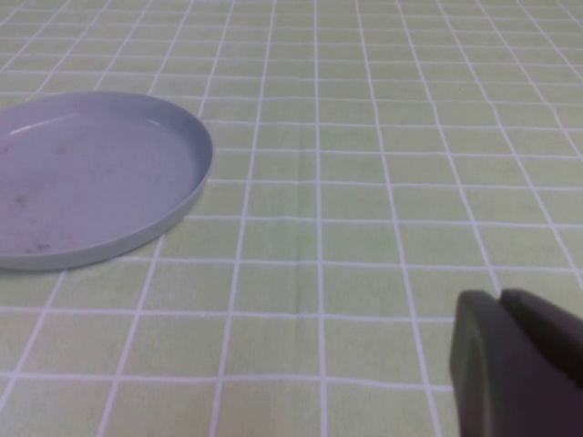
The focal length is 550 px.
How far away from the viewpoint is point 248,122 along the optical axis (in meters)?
0.492

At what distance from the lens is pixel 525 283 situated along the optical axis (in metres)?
0.339

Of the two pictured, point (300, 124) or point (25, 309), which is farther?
point (300, 124)

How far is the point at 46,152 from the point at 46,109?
59 millimetres

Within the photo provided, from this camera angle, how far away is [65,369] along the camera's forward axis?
0.941 feet

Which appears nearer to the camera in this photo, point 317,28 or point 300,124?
point 300,124

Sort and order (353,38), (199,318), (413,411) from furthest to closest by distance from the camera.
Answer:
(353,38) → (199,318) → (413,411)

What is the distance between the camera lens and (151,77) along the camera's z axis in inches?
22.03

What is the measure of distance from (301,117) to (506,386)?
17.18 inches

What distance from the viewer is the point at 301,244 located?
0.365 meters

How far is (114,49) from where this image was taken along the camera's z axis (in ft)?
2.015

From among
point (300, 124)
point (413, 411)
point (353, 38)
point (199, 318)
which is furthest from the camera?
point (353, 38)

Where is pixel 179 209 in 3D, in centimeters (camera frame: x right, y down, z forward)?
(-7.4, -1.4, 37.1)

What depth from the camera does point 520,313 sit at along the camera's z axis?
10.4 cm

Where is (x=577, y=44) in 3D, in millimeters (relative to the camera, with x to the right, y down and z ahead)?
(331, -214, 639)

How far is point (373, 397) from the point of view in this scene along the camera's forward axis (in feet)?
0.906

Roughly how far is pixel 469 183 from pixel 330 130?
0.422 feet

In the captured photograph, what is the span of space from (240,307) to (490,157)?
253mm

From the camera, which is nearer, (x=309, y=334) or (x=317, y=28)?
(x=309, y=334)

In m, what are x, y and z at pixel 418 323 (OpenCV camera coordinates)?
(0.073, 0.053, 0.314)

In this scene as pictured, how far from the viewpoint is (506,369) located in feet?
0.281

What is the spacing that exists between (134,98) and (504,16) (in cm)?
48.9

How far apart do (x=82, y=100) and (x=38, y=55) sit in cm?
15.1
